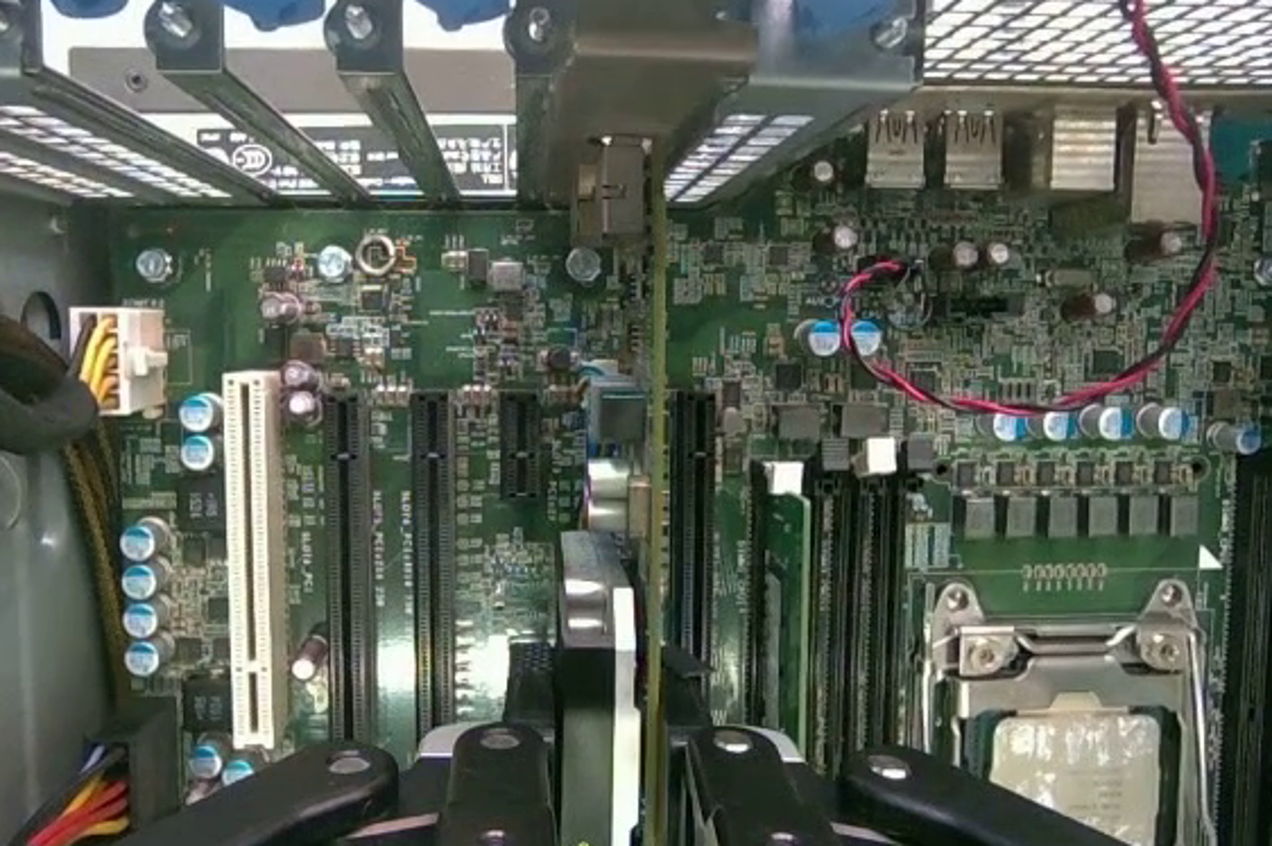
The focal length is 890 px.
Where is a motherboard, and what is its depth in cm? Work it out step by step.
Position in the image: (408, 392)
Opposite edges: (123, 496), (1234, 496)
Size in the image = 1234 - 123 = 1111 px
Real size ≈ 27.2 cm
Distance = focal length * real size / size in the image = 890 * 27.2 / 1111 = 21.8 cm
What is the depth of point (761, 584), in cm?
21.5
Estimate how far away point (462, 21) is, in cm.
9.7
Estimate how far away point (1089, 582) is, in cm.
22.0
